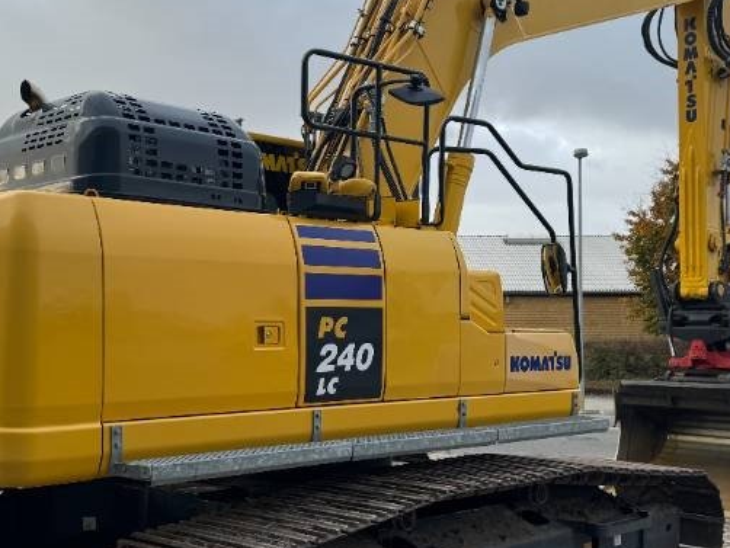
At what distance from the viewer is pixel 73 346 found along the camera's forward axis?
3700 millimetres

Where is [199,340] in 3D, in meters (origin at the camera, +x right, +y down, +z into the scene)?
(-0.63, 0.26, 4.05)

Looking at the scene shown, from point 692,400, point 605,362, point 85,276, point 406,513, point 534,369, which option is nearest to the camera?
point 85,276

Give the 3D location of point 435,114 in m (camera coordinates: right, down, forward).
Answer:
(0.40, -0.91, 6.14)

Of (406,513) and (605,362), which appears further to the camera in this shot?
(605,362)

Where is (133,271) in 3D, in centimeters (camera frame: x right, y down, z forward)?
(-85, -1, 389)

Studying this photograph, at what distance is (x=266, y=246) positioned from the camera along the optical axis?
434cm

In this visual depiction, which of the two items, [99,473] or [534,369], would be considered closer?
[99,473]

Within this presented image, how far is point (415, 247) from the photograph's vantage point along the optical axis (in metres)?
4.99

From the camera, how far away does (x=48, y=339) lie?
3639 millimetres

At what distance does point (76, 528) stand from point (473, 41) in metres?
3.65

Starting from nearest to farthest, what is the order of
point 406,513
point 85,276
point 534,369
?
point 85,276
point 406,513
point 534,369

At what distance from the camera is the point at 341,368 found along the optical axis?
4581 mm

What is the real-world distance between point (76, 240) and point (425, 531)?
238 cm

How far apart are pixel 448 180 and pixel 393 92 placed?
0.88m

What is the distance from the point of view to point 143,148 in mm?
4311

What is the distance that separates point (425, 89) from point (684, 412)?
5.23 m

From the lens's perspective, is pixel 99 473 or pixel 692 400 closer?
pixel 99 473

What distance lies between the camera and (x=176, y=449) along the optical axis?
3.99 meters

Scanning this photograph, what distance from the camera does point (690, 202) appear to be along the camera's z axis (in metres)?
9.48

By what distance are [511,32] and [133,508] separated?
12.3 ft

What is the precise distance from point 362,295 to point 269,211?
26.8 inches

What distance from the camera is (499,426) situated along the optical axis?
5418 millimetres
